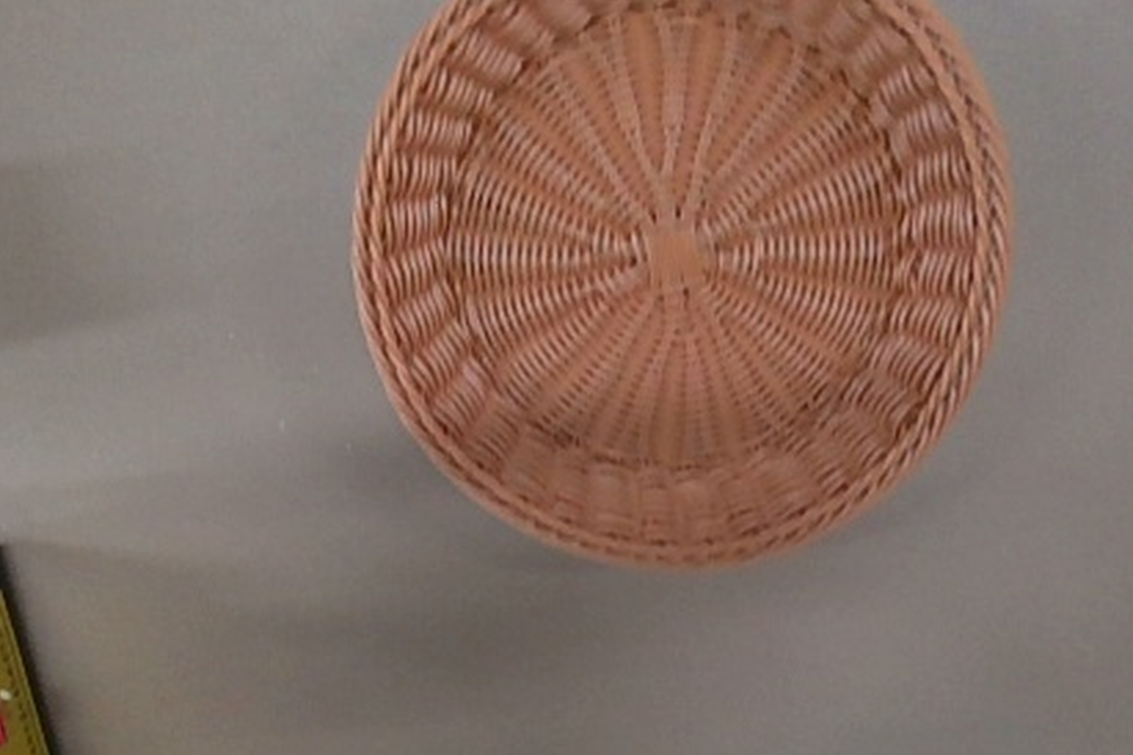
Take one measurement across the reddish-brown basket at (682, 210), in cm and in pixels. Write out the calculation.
Physical span ≈ 28.7 cm
Opposite edges: (356, 231), (1007, 231)
Apparent span = 1007 − 356 = 651 px
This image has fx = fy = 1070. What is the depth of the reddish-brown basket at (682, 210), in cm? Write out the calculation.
Distance = focal length × physical span / apparent span = 1070 × 28.7 / 651 = 47.2 cm
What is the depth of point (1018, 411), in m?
0.548
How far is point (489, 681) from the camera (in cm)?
60.7
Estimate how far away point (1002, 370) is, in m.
0.542
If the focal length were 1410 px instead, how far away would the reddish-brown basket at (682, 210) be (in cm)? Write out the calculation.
Distance = focal length × physical span / apparent span = 1410 × 28.7 / 651 = 62.2 cm
